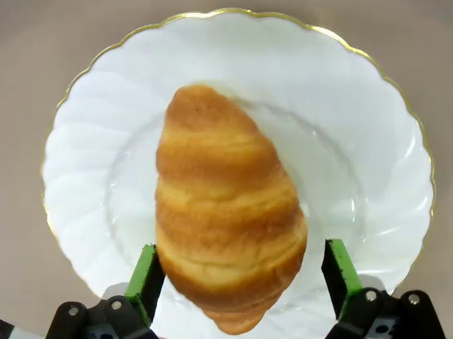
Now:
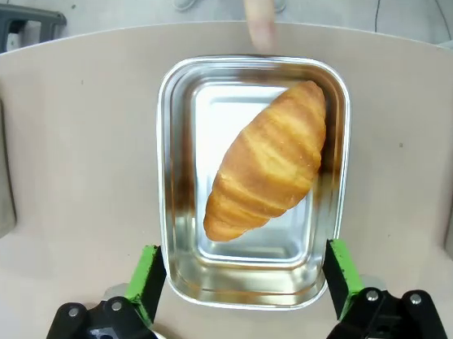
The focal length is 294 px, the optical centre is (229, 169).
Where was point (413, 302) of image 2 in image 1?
on the gripper
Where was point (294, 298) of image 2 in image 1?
out of view
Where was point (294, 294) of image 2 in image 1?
out of view
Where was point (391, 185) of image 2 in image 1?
out of view
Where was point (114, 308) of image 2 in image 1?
on the gripper
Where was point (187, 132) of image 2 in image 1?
out of view
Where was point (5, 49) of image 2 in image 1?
out of view
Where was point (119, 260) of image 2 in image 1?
out of view
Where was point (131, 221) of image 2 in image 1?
out of view
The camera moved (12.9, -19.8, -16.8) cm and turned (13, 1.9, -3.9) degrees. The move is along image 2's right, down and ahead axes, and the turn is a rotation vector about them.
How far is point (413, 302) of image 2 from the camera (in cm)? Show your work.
In image 1: it moves with the camera, so can't triangulate
Depth by eye ≈ 8.4 cm
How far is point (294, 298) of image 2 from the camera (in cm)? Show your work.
In image 1: out of view, so can't triangulate
Depth by eye ≈ 21.6 cm
